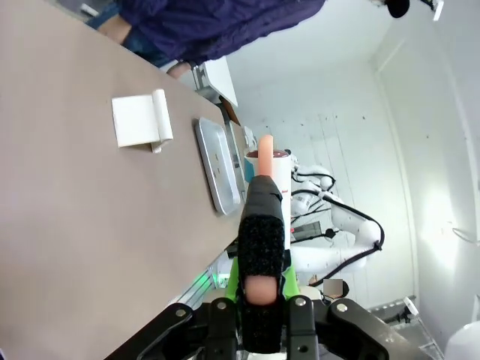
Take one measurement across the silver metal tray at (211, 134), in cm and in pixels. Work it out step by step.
Real span ≈ 36.5 cm
Edges: (207, 119), (230, 212)
Span in pixels = √((230 − 207)² + (212 − 119)²) = 96 px
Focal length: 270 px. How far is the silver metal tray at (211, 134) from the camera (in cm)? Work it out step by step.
Depth = focal length × real span / span in pixels = 270 × 36.5 / 96 = 102.7 cm
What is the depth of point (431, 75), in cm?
199.1
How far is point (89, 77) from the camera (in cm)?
43.0
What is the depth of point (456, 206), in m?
2.065
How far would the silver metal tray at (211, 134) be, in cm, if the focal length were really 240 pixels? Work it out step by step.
Depth = focal length × real span / span in pixels = 240 × 36.5 / 96 = 91.2 cm
